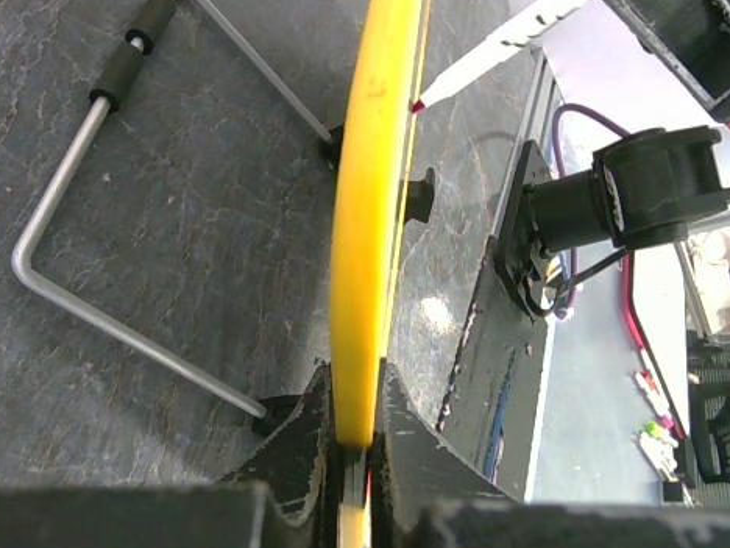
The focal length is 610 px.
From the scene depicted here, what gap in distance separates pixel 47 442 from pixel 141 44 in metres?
0.145

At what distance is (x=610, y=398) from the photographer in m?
0.672

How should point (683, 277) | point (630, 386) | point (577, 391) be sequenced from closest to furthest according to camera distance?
point (577, 391) < point (630, 386) < point (683, 277)

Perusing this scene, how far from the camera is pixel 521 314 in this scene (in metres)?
0.496

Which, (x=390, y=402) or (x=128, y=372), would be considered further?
(x=128, y=372)

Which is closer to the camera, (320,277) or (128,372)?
(128,372)

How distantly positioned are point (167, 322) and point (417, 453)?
5.64 inches

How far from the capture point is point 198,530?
1.22 inches

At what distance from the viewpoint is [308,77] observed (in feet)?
1.050

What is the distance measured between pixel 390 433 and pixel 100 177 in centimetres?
15.1

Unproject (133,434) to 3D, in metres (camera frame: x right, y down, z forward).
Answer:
(-0.074, 0.051, 0.193)

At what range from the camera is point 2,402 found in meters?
0.163

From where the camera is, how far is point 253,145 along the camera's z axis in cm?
27.2

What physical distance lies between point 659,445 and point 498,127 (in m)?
0.505

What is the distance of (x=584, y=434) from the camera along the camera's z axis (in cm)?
56.8

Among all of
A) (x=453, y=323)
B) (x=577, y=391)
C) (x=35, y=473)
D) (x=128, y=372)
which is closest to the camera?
(x=35, y=473)

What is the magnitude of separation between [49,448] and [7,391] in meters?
0.020

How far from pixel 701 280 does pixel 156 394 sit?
1539 millimetres

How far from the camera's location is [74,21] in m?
0.210

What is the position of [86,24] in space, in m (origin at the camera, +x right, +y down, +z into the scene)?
(-0.097, -0.087, 0.214)

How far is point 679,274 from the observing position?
1.272m

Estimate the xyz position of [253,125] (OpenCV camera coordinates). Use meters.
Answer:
(-0.050, -0.066, 0.275)

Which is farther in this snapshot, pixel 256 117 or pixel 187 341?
pixel 256 117
